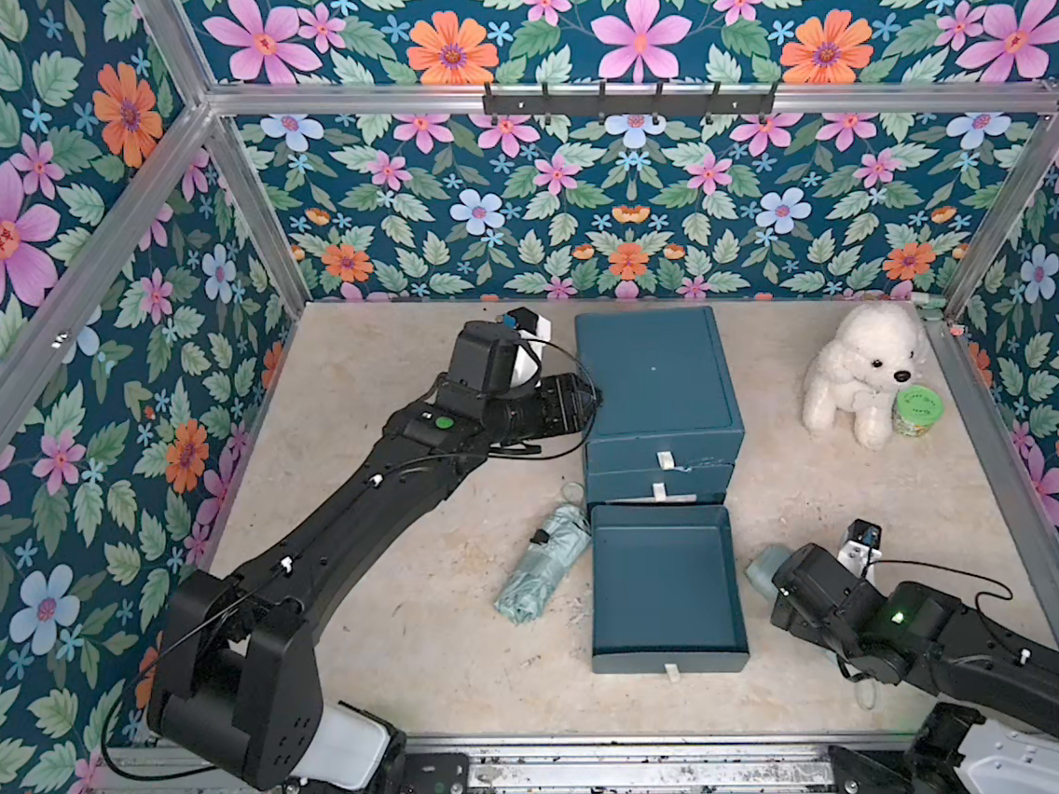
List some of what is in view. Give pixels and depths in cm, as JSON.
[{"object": "white plush dog toy", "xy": [877, 351], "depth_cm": 92.3}, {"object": "black hook rail", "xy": [659, 105], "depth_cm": 93.6}]
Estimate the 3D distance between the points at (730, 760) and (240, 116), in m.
1.056
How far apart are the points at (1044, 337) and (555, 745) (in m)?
0.901
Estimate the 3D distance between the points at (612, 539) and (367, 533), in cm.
48.5
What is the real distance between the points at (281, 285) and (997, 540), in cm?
120.7
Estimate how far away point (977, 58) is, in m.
0.920
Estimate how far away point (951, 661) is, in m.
0.550
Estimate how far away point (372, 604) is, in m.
0.887
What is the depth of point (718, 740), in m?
0.801
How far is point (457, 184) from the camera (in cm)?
107.5
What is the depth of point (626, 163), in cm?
105.2
